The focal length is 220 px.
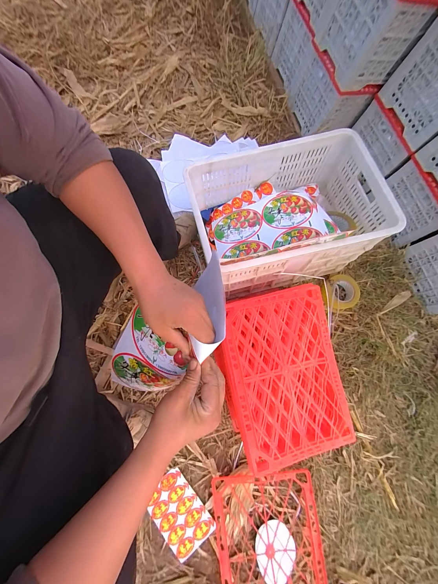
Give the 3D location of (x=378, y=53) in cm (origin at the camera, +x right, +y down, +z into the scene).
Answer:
(52.6, -78.7, 73.3)

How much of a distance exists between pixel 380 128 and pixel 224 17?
866mm

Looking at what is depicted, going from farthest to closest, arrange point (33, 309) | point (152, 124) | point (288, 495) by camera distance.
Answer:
1. point (152, 124)
2. point (288, 495)
3. point (33, 309)

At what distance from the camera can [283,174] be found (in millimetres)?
750

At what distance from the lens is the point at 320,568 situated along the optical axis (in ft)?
2.020

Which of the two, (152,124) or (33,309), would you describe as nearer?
(33,309)

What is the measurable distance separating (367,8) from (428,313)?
1041 millimetres

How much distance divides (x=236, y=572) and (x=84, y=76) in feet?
6.170

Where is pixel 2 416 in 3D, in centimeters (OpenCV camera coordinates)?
(-22.0, 12.6, 22.5)

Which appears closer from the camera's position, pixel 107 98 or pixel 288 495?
pixel 288 495

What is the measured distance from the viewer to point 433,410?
71.4 cm

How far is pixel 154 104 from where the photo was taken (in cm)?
94.4

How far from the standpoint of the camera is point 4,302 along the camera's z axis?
0.751ft

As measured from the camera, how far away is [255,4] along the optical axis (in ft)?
3.302

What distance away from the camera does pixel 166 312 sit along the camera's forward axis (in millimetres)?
299

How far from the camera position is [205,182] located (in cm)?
70.4

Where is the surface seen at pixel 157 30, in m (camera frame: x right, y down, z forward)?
(-0.273, -1.162, 0.988)

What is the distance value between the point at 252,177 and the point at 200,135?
1.395 ft

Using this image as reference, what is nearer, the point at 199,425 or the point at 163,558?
the point at 199,425

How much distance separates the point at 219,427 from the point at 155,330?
55.7cm

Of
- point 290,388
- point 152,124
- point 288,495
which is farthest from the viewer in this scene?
point 152,124

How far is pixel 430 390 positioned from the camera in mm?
732

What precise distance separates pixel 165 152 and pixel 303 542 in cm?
139.3
